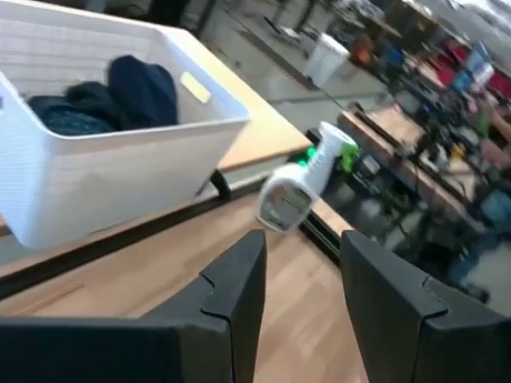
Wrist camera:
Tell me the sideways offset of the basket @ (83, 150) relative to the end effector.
22.3 centimetres to the left

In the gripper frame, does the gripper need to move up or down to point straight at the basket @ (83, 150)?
down

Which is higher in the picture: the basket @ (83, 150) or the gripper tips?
the basket @ (83, 150)

